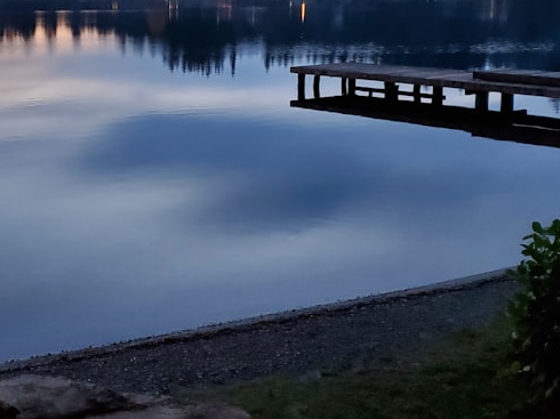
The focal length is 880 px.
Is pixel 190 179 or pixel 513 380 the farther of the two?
pixel 190 179

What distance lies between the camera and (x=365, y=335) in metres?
9.24

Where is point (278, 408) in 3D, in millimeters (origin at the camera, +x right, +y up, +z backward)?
(-24, -1560, -7118)

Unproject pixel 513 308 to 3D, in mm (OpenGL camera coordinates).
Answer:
(1333, -562, -5284)

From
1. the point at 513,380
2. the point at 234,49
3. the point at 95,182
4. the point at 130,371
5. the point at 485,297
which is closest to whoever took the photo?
the point at 513,380

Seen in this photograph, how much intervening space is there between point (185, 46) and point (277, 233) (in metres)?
53.8

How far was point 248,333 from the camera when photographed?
9401 mm

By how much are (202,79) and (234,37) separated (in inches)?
1308

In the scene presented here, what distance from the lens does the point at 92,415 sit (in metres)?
4.17

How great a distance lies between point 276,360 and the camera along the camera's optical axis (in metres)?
8.55

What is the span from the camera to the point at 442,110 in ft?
100.0

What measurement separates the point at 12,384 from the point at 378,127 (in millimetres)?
25623

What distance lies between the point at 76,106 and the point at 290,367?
29009 millimetres

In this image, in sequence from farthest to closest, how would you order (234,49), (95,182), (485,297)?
(234,49) → (95,182) → (485,297)

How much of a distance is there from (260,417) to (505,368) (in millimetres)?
2189

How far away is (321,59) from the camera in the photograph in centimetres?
5184

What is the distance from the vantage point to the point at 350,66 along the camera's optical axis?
109ft

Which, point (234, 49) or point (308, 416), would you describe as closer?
point (308, 416)

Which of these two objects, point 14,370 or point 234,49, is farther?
point 234,49

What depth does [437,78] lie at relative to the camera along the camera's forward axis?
29.1 metres

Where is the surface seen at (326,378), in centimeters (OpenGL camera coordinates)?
(39, -147, -790)

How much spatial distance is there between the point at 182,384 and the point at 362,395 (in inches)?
66.0

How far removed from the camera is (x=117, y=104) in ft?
120
